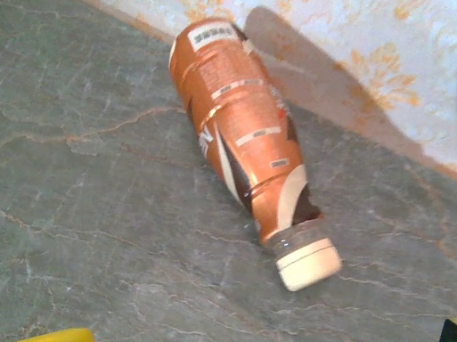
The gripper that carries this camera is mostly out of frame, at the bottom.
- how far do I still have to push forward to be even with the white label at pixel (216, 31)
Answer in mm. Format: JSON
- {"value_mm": 157}
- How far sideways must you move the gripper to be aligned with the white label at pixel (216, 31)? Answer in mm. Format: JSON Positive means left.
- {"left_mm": 30}
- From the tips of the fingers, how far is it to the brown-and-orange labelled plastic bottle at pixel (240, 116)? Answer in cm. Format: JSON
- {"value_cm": 12.7}
